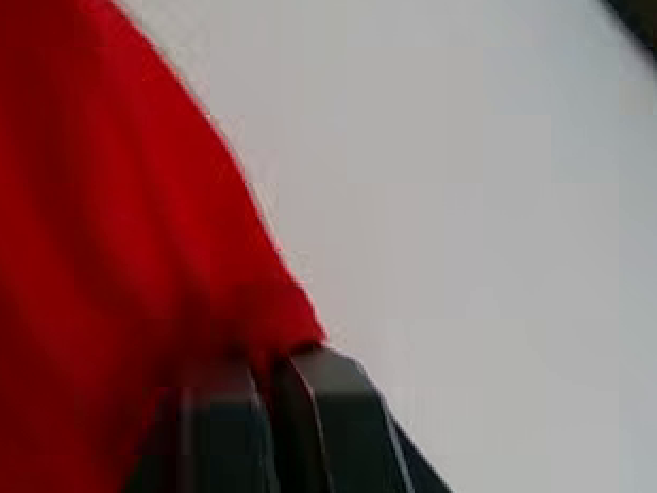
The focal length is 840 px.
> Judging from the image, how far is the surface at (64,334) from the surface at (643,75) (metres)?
0.418 m
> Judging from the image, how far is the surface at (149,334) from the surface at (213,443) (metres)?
0.029 m
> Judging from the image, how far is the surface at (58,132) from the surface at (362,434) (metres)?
0.056 m
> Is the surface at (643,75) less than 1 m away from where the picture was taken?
yes
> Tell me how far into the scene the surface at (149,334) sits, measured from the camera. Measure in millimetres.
96 mm
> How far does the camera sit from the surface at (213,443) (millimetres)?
69 mm
